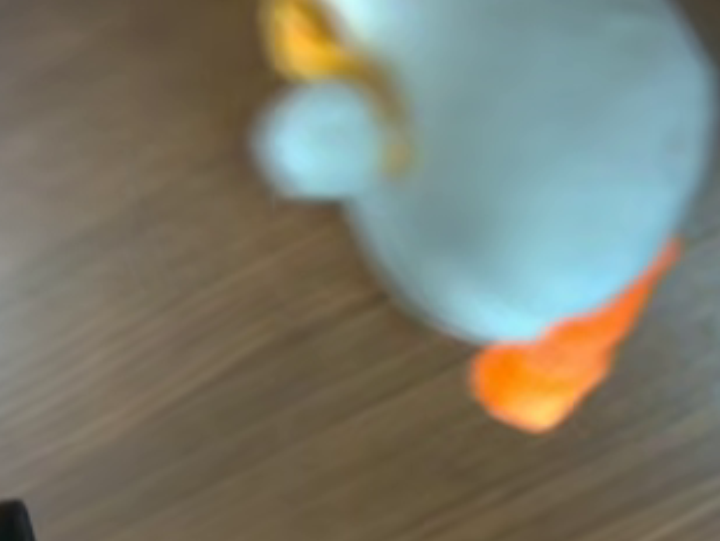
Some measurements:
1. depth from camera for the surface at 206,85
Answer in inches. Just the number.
7.1
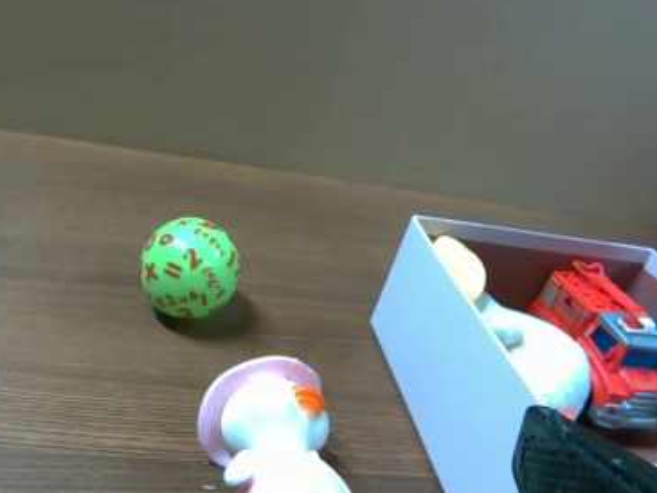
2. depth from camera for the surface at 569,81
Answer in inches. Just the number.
25.6
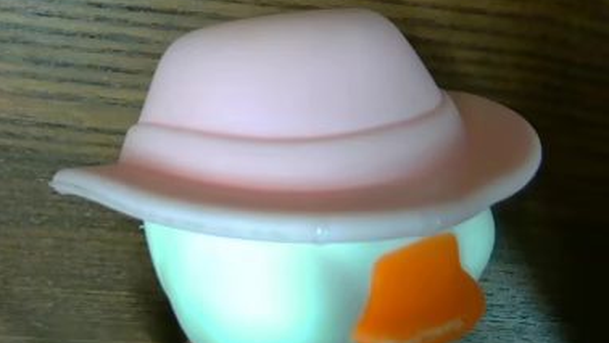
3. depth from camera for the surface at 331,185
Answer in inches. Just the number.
2.4
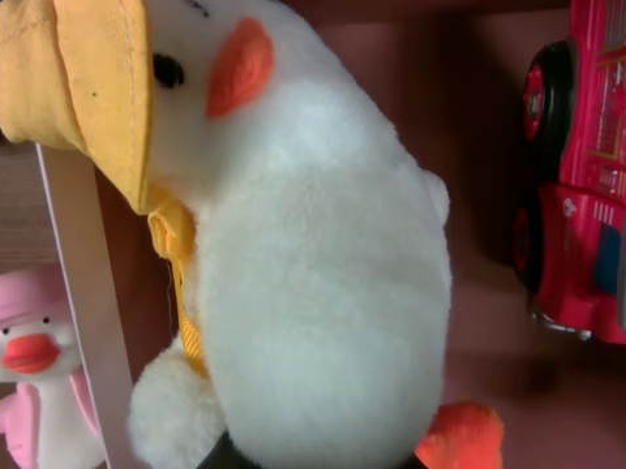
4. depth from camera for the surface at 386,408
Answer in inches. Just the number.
2.4
